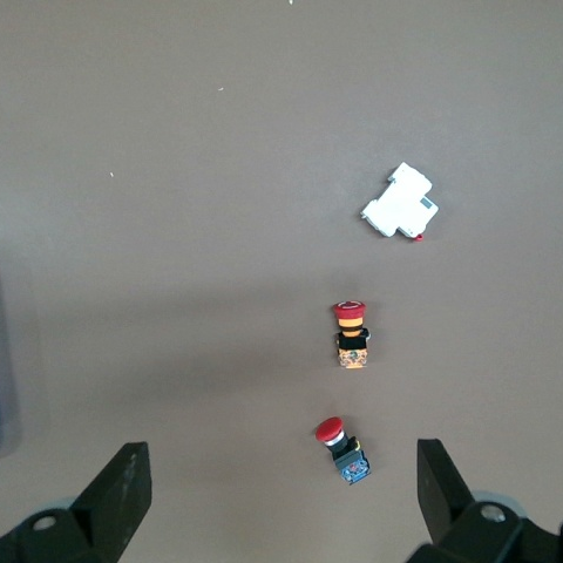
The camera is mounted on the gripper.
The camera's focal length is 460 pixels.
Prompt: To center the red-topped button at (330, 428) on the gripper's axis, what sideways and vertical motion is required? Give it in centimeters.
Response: The gripper should go 3 cm to the right and 17 cm down.

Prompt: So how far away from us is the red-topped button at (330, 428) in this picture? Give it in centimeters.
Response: Roughly 56 cm from the viewpoint.

